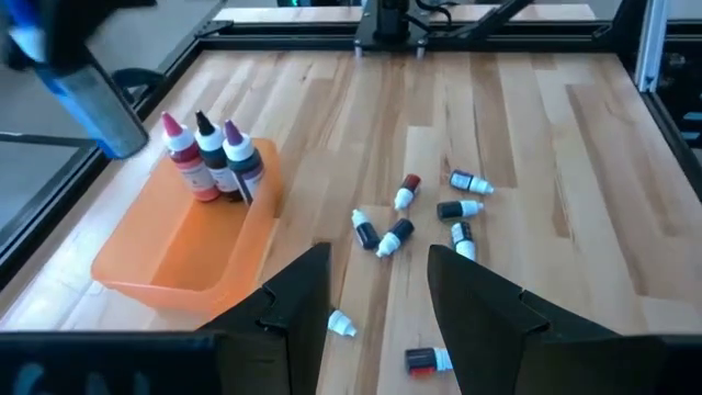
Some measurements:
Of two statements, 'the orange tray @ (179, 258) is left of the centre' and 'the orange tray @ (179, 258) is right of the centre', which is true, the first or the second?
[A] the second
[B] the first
B

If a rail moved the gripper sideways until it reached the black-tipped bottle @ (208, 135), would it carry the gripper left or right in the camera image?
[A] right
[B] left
B

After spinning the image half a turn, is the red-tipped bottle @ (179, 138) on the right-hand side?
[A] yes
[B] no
A

